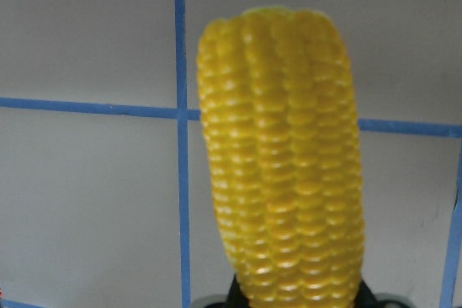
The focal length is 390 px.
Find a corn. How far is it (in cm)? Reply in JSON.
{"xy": [275, 89], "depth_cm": 10.5}
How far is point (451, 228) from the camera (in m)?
0.315
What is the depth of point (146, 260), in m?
0.395
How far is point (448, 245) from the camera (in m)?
0.318
